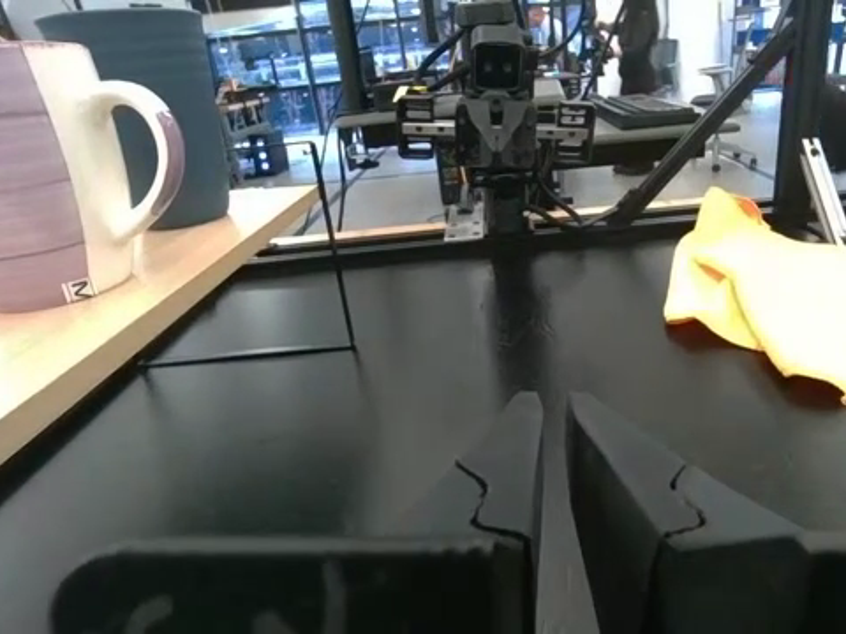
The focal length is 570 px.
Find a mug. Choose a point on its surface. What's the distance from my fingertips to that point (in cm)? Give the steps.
Where the fingertips would meet: pixel (554, 422), depth ≈ 11.0 cm
Mug: pixel (41, 221), depth ≈ 23.2 cm
Ahead = object depth - fingertip depth = 23.2 - 11.0 = 12.2 cm
Right of the fingertips ≈ -20.0 cm
Down from the fingertips ≈ -6.1 cm
Total distance = sqrt(ahead^2 + right^2 + down^2) = sqrt(12.2^2 + (-20.0)^2 + (-6.1)^2) = 24.2 cm
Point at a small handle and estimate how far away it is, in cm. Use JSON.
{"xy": [115, 94], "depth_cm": 24.0}
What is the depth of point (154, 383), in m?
0.498
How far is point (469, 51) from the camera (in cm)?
54.9
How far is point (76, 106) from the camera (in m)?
0.234
